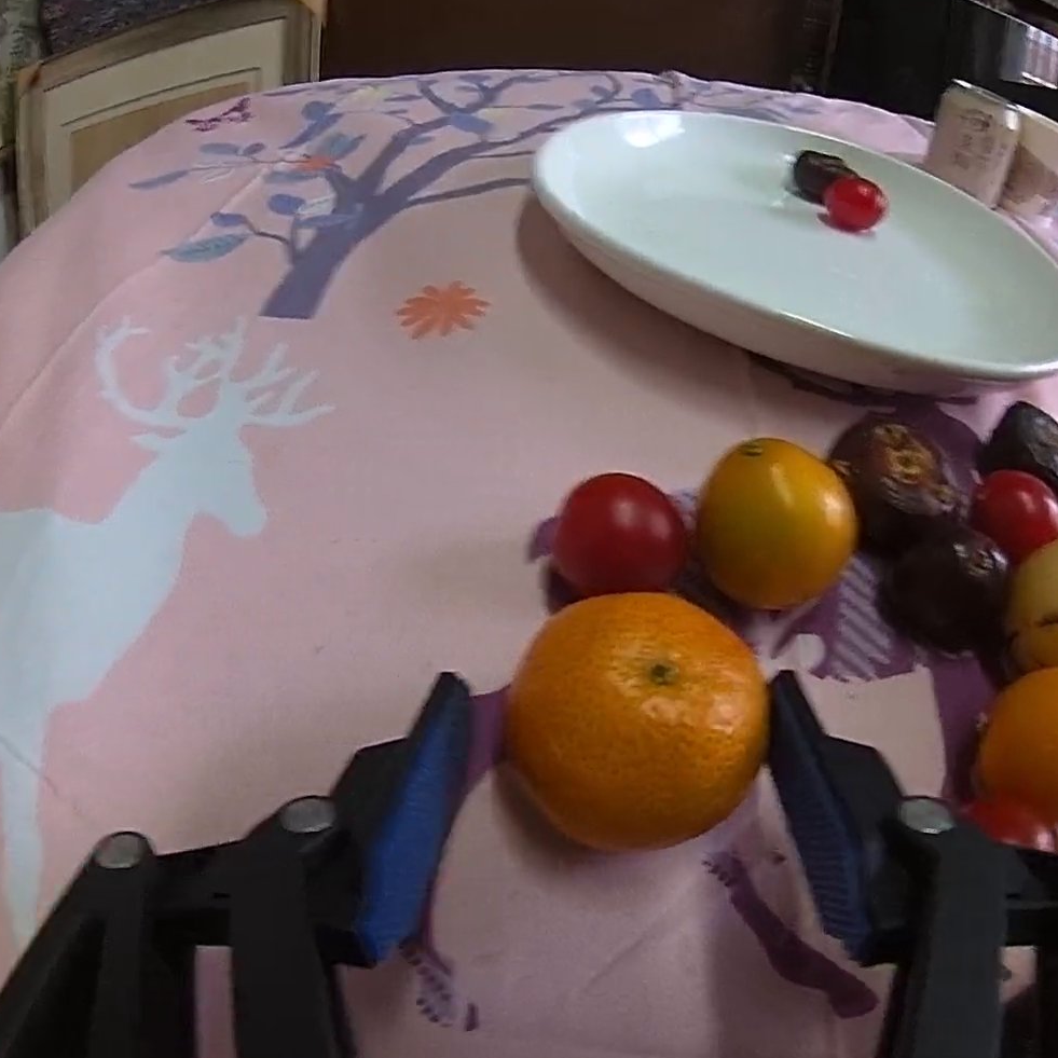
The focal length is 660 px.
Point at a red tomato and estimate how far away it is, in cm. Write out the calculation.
Location: (620, 537)
Edges: (553, 534), (687, 534)
Size in pixels = 687 - 553 = 134 px
True size ~ 2.8 cm
Distance = focal length * true size / size in pixels = 660 * 2.8 / 134 = 13.8 cm
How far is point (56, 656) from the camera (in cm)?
11.5
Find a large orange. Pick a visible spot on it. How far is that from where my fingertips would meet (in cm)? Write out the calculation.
Where the fingertips would meet: pixel (611, 698), depth ~ 13.1 cm
Large orange: pixel (637, 702), depth ~ 9.6 cm
Ahead = object depth - fingertip depth = 9.6 - 13.1 = -3.5 cm
Right of the fingertips ~ 0.4 cm
Down from the fingertips ~ -0.8 cm
Distance = sqrt(ahead**2 + right**2 + down**2) = sqrt((-3.5)**2 + 0.4**2 + (-0.8)**2) = 3.6 cm
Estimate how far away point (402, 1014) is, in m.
0.089
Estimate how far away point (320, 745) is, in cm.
12.1
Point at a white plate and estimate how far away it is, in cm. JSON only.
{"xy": [944, 299], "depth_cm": 26.7}
